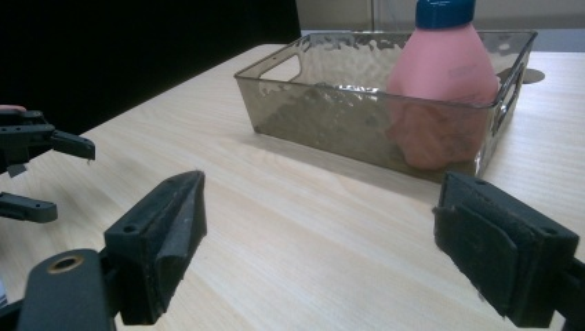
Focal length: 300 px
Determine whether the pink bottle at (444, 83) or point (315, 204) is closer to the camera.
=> pink bottle at (444, 83)
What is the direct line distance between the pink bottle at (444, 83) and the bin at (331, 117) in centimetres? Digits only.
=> 10.1
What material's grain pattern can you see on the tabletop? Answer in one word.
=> Wood
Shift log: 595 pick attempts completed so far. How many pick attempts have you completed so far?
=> 595 pick attempts
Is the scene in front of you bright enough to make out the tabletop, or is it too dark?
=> Bright enough
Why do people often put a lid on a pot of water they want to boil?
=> A lid keeps the heat in, so the water boils sooner.
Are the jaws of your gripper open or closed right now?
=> Open
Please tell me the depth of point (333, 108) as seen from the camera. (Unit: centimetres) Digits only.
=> 27.1
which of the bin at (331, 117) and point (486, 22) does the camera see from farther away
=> point (486, 22)
